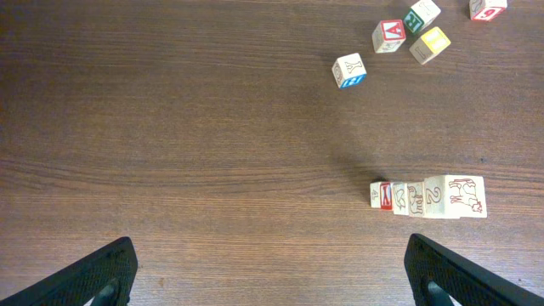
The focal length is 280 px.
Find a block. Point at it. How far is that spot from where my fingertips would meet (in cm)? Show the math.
Where the fingertips would meet: at (269, 251), depth ≈ 9.5 cm
Block: at (348, 68), depth ≈ 35.0 cm
Forward = object depth - fingertip depth = 35.0 - 9.5 = 25.5 cm
Right of the fingertips ≈ 9.8 cm
Down from the fingertips ≈ -14.2 cm
Total distance = √(forward² + right² + down²) = √(25.5² + 9.8² + (-14.2)²) = 30.8 cm
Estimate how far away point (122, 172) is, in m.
0.35
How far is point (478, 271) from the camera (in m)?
0.07
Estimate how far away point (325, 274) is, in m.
0.33
